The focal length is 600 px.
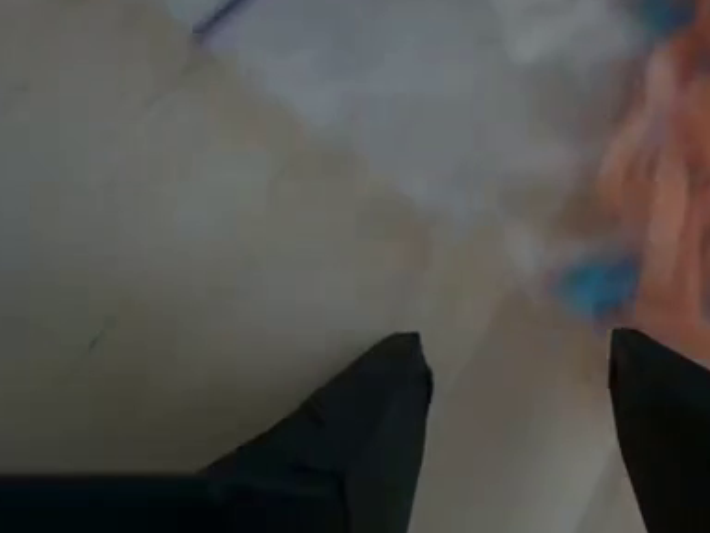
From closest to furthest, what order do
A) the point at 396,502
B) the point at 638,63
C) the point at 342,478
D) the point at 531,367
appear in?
the point at 342,478
the point at 396,502
the point at 531,367
the point at 638,63

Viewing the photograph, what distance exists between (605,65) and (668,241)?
0.045 m

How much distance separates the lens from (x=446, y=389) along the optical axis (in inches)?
4.32

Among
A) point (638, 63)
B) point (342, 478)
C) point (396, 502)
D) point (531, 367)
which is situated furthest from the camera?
point (638, 63)

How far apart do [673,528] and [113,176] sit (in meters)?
0.091

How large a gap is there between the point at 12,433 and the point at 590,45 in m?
0.134

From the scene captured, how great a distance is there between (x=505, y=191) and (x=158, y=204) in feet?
0.215

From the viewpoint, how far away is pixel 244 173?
0.327 feet

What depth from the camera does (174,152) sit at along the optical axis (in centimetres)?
9.6

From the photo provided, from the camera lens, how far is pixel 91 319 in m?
0.089

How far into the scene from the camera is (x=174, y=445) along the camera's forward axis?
0.091 meters

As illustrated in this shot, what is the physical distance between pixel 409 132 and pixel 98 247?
2.19 inches

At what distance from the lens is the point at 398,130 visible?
4.40 inches

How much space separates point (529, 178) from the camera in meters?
0.123

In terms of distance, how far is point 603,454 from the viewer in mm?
123

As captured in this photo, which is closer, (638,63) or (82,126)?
(82,126)

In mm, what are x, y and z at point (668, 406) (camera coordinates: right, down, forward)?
(40, 18, 71)

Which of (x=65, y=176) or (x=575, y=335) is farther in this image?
(x=575, y=335)

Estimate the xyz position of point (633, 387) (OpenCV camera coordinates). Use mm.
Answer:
(40, 18, 82)

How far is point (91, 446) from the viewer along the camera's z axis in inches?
3.44

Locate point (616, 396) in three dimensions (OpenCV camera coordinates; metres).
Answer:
(0.041, 0.021, 0.090)

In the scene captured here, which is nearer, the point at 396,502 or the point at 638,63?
the point at 396,502
